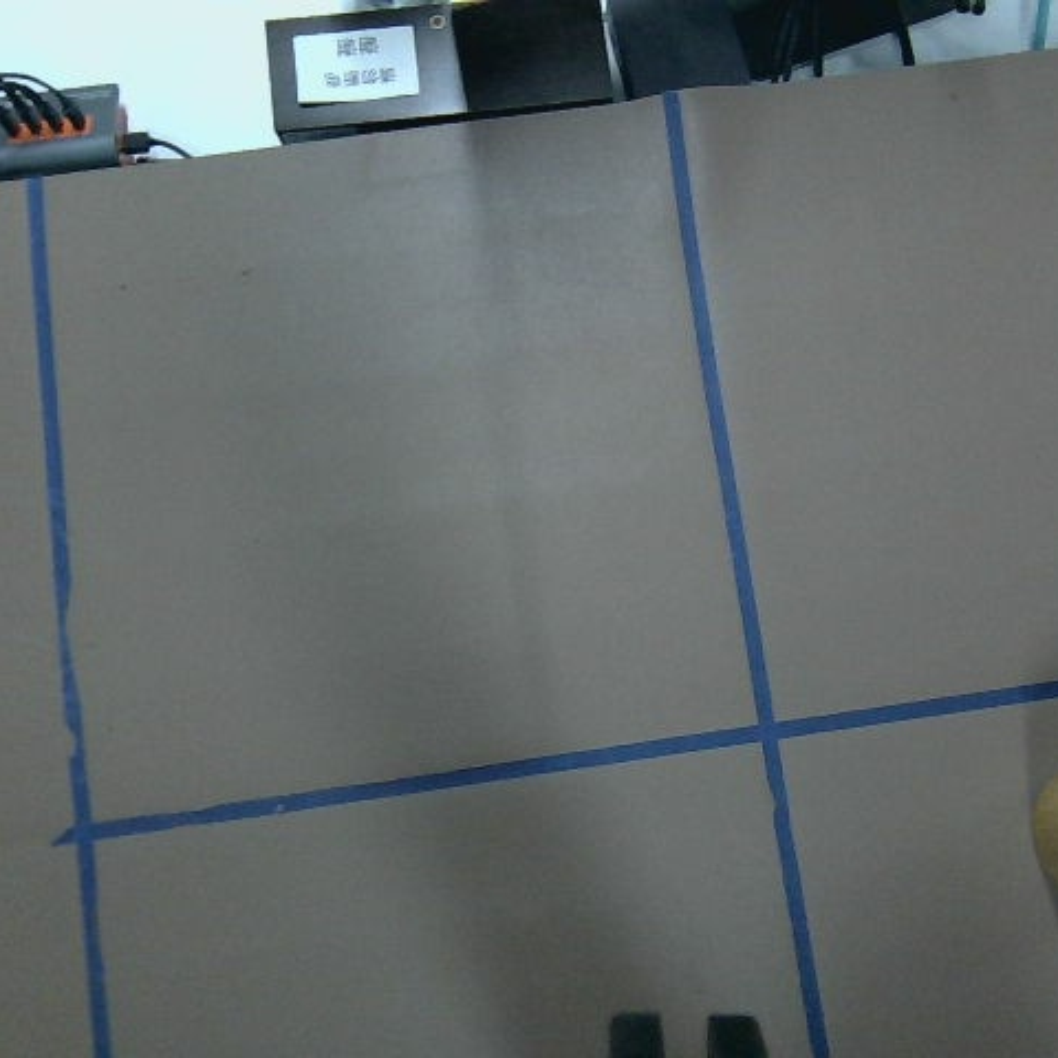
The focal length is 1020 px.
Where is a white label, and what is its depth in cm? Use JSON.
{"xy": [362, 65], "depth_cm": 68.3}
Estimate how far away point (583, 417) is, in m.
0.617
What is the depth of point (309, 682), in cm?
59.7
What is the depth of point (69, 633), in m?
0.598
